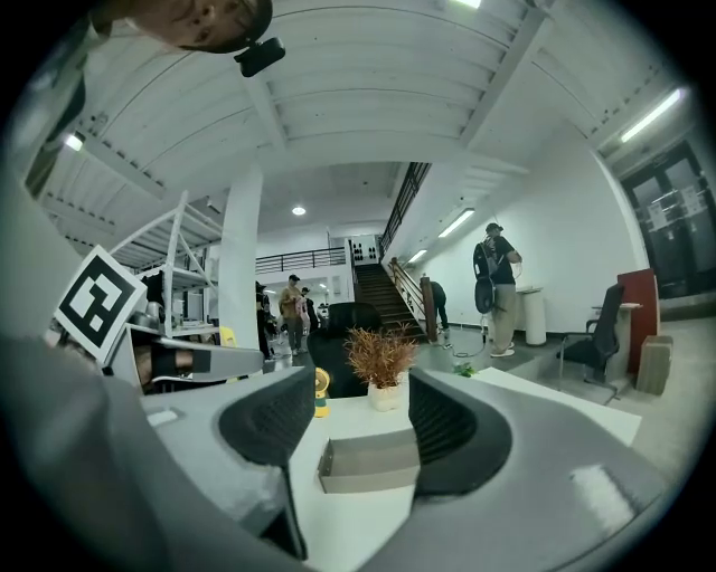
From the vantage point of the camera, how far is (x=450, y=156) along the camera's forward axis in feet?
4.86

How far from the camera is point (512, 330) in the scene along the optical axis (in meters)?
1.62

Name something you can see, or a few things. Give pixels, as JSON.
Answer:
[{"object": "box", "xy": [368, 463]}]

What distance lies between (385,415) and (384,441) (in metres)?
0.16

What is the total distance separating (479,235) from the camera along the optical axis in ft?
9.24

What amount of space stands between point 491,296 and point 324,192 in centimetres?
570.0

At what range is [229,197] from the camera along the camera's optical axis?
4.146 ft

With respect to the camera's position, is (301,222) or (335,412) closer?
(335,412)

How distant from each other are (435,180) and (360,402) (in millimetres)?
2851

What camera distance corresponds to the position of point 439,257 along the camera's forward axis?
14.233 ft

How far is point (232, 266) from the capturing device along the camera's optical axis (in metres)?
1.17

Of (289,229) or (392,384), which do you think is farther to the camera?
(289,229)

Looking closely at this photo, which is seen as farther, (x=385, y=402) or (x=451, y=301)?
(x=451, y=301)

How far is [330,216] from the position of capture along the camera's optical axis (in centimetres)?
619.9

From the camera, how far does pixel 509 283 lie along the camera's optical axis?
5.278 ft

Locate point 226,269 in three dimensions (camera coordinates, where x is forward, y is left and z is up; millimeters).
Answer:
(1163, 1050, 129)

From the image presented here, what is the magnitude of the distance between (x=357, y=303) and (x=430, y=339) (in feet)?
8.62

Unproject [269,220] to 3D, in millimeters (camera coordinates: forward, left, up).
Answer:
(6005, 3479, 2571)
